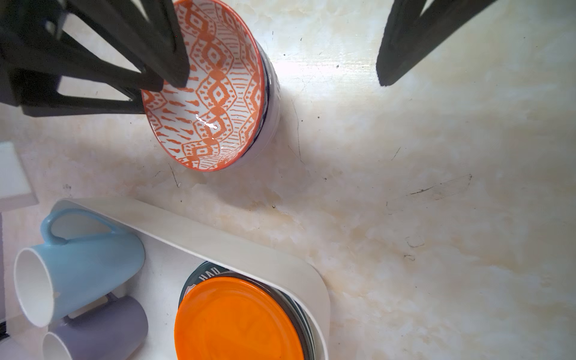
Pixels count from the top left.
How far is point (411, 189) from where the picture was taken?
18.4 cm
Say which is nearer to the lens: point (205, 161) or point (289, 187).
point (205, 161)
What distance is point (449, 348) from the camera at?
18.3 cm
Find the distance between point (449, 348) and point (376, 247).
10.3 cm
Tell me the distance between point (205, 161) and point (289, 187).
8.9 cm
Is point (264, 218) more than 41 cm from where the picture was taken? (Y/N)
N
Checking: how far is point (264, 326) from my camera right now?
21.0 cm
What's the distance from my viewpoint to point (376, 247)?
19.8 cm
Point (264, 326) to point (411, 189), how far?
19.4 cm
